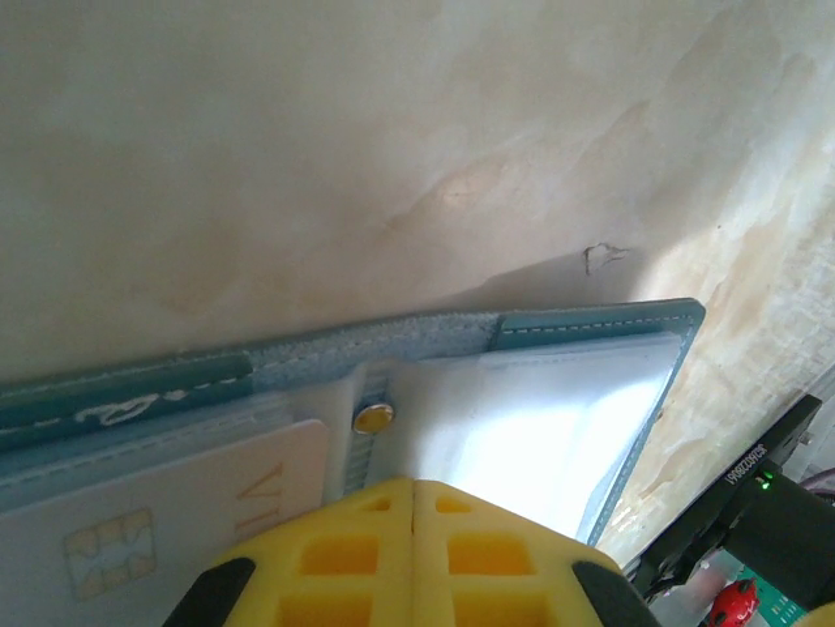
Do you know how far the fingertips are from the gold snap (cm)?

2.3

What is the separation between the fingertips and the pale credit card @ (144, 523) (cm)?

4.8

